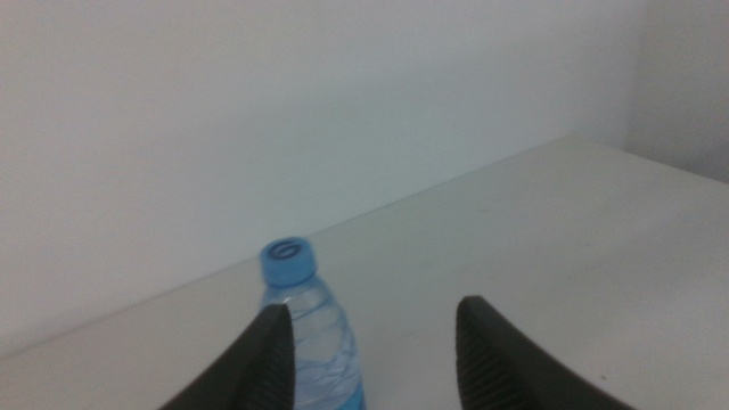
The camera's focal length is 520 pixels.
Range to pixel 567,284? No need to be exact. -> About 51 cm.
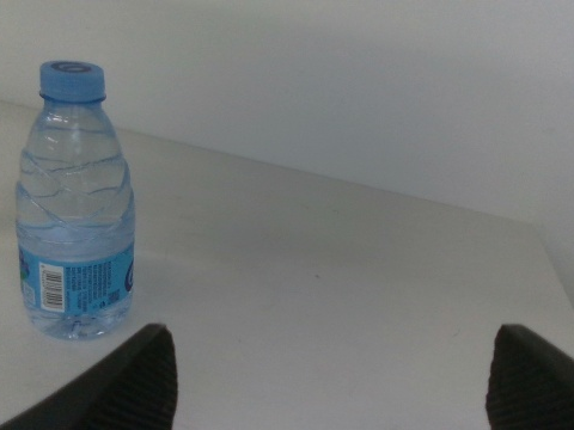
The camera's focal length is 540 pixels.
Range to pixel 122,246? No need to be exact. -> About 34 cm.
